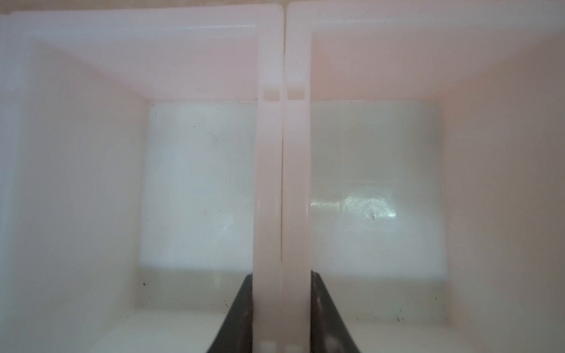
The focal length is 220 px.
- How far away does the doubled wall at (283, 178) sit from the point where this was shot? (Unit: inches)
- 3.2 in
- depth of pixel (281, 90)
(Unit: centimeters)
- 8.4 cm
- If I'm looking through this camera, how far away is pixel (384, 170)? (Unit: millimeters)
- 155 mm
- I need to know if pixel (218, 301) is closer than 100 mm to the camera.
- no
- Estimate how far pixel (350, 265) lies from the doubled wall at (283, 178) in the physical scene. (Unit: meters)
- 0.103 m
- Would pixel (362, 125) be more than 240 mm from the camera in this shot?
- no
